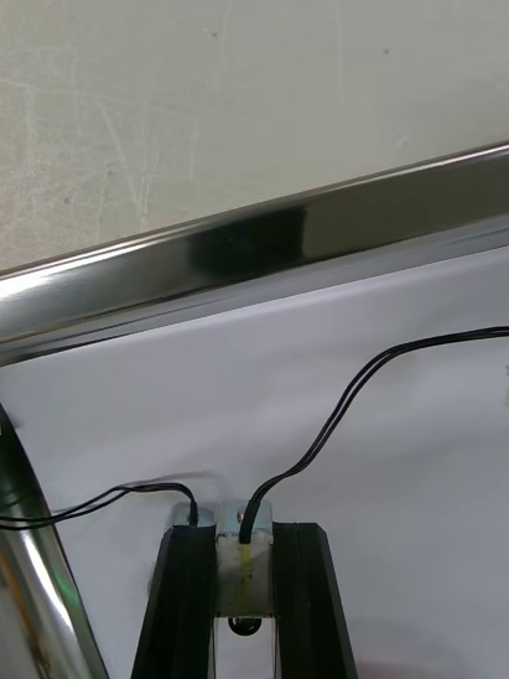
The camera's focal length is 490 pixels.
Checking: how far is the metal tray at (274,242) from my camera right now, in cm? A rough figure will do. Roughly 8 cm.
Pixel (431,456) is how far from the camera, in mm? Roughly 125 mm.
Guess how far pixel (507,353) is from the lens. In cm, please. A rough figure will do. Roughly 12 cm from the viewpoint.
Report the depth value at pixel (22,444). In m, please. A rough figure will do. Maybe 0.12 m.
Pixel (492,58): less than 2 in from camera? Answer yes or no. No
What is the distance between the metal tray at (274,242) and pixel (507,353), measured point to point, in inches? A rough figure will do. Somewhere around 3 in.
